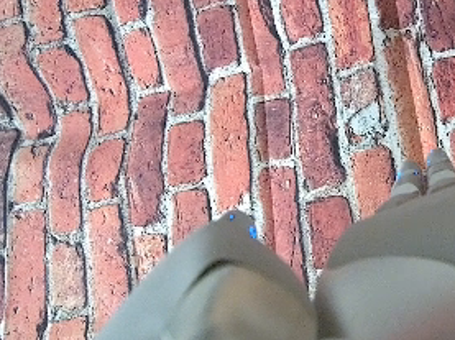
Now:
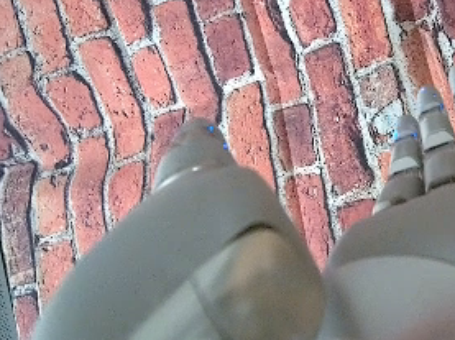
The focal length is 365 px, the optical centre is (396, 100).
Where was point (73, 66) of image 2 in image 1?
[65, 40]
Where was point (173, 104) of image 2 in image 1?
[159, 86]
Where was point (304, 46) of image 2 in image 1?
[291, 43]
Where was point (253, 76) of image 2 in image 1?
[240, 67]
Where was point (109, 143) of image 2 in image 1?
[93, 118]
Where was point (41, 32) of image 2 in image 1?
[39, 4]
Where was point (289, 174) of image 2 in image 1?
[264, 166]
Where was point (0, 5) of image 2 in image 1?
out of view
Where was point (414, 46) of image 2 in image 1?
[396, 53]
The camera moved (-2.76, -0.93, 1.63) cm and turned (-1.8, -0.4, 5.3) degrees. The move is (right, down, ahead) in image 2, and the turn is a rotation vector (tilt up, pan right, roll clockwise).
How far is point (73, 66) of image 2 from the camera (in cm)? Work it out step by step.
Match in image 1: (65, 40)
Lens distortion: small, but non-square pixels can throw off triangulation
Depth by eye ~ 55.8 cm
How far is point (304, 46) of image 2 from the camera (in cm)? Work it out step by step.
Match in image 1: (291, 43)
Lens distortion: small, but non-square pixels can throw off triangulation
Depth by eye ~ 52.0 cm
